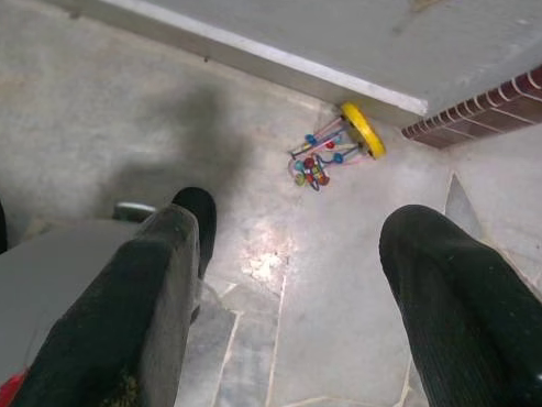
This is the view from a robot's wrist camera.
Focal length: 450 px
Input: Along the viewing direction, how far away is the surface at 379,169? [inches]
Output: Looks like 26.2 inches.
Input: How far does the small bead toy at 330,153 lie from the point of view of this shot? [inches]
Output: 25.9 inches from the camera.
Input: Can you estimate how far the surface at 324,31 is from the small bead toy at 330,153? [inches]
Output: Estimated: 9.2 inches.
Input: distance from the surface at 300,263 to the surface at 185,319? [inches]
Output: Roughly 22.9 inches.
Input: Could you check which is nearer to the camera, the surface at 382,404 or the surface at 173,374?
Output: It looks like the surface at 173,374 is nearer.
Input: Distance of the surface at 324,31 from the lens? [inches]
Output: Looks like 17.6 inches.
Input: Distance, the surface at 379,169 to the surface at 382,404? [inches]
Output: Somewhere around 13.7 inches.
